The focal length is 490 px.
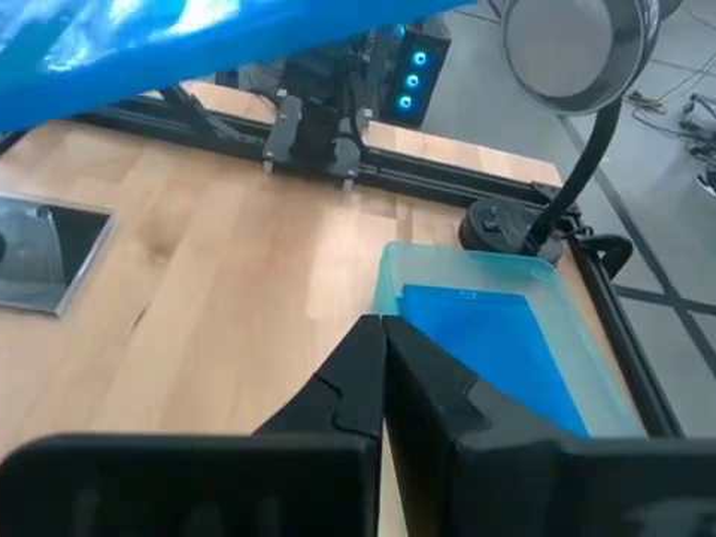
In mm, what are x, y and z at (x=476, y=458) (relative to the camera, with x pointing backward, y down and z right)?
(-55, 22, 13)

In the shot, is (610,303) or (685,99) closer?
(610,303)

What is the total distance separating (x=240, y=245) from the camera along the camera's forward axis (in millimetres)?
512

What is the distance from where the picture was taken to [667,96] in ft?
12.88

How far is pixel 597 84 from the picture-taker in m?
0.40

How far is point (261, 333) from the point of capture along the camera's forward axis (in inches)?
17.17

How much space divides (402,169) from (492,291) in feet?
0.80

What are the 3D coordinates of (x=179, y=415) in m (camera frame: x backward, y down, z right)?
(-0.362, 0.113, -0.137)

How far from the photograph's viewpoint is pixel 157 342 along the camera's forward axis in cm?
40.3

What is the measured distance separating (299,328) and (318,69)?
0.31 meters

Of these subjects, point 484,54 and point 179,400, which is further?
point 484,54

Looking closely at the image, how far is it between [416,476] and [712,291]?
270.8 cm

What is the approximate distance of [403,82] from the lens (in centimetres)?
260.1

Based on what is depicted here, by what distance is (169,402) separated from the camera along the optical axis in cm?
36.8

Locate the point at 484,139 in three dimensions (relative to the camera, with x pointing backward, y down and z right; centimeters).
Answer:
(-283.8, -75.0, 72.8)

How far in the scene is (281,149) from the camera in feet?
2.02

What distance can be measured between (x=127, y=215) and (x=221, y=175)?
130 mm

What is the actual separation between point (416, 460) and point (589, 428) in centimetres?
42.3

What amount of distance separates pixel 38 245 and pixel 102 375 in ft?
0.54

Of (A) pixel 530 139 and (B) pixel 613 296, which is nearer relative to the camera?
(B) pixel 613 296

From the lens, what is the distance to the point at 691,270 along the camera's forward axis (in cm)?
235.7

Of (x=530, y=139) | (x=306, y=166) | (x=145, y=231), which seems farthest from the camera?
(x=530, y=139)

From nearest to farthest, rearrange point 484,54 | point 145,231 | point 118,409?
point 118,409, point 145,231, point 484,54
